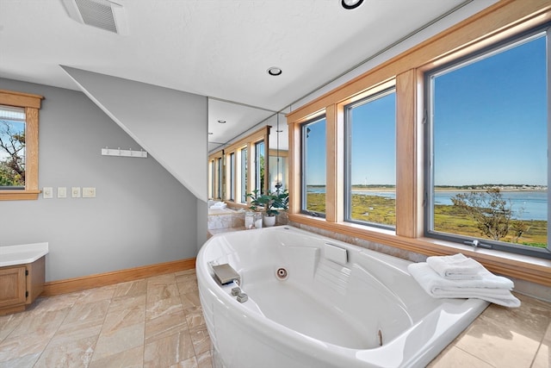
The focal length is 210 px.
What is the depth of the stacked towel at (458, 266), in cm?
104.2
